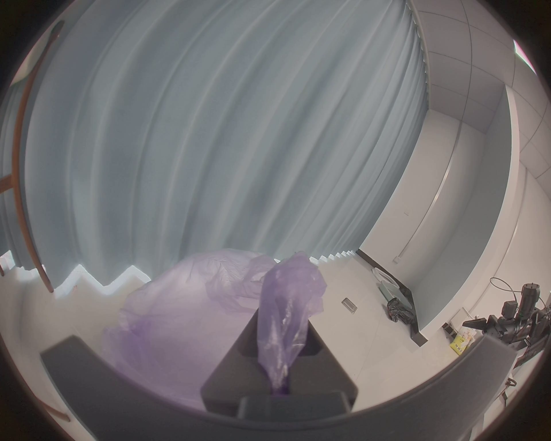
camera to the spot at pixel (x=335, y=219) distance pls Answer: I'd estimate 1.035m.
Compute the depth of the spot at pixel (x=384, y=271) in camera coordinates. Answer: Approximately 1.871m.
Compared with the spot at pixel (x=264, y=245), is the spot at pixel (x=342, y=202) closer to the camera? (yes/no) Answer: no
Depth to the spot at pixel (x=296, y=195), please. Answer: Maybe 0.692m.
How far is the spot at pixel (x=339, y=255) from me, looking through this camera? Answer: The camera is 1.648m from the spot at pixel (x=339, y=255).
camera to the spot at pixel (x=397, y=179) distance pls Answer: That's 1.666m.
